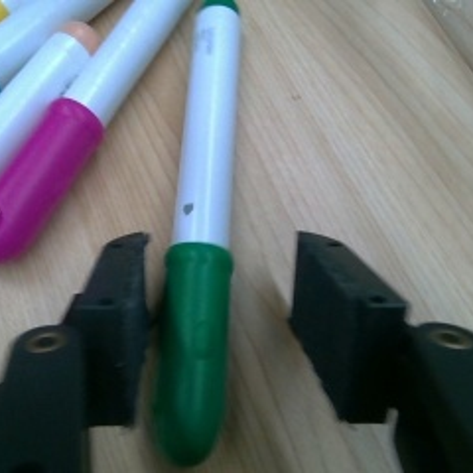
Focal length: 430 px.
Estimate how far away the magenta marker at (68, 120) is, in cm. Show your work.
Physical span ≈ 1.6 cm
Edge pixels: (49, 107), (100, 141)
Apparent span = √((100 − 49)² + (141 − 107)²) = 61 px
Depth = focal length × physical span ÷ apparent span = 430 × 1.6 ÷ 61 = 11.3 cm
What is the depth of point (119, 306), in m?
0.07
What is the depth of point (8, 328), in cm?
10.7
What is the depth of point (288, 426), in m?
0.10
